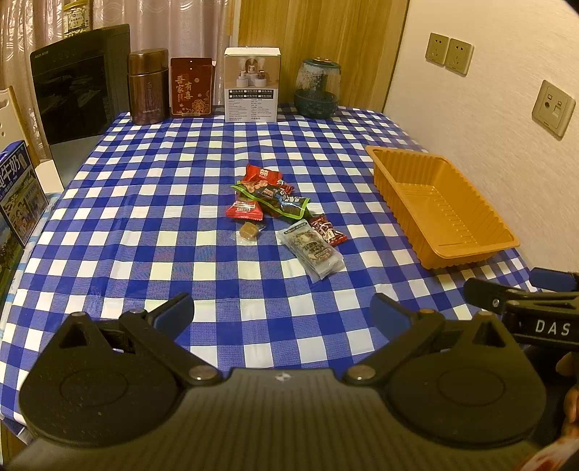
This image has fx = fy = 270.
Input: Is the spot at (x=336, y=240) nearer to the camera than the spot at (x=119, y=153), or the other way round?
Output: the spot at (x=336, y=240)
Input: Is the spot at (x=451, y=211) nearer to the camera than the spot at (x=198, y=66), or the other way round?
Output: the spot at (x=451, y=211)
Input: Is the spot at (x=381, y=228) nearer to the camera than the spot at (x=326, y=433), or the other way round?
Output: the spot at (x=326, y=433)
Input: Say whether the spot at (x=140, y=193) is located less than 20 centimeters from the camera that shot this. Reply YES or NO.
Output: NO
